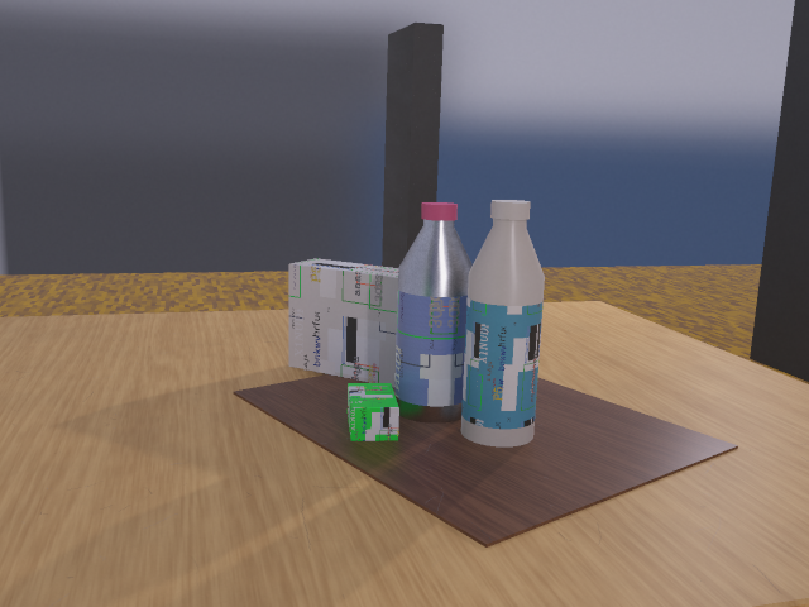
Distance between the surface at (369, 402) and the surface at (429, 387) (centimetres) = 5.9
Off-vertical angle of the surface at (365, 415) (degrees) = 1
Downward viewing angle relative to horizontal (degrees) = 12
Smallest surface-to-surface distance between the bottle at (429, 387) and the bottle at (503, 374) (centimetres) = 1.1
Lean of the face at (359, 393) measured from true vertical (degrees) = 90
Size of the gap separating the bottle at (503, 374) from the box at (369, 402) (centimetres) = 5.4
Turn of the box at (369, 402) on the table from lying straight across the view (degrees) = 83
